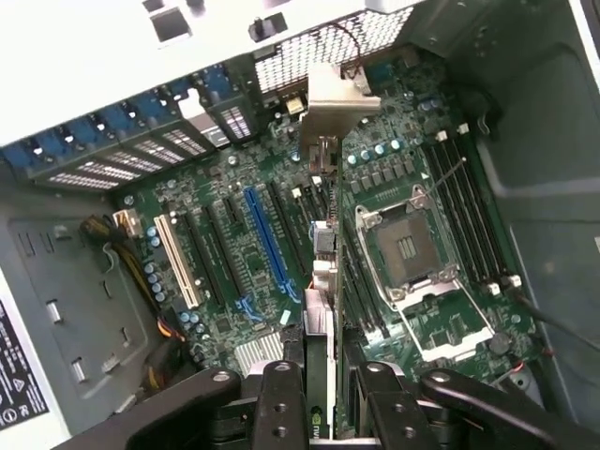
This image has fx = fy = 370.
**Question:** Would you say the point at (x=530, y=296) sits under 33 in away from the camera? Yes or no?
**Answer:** Yes.

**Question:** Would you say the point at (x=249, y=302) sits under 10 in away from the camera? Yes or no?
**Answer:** No.

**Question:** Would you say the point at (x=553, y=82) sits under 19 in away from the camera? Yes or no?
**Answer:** Yes.

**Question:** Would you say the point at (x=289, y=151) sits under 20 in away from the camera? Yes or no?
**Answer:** Yes.

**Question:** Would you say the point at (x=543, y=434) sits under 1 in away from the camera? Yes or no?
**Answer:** No.

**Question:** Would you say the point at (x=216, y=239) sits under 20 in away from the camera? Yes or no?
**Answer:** Yes.

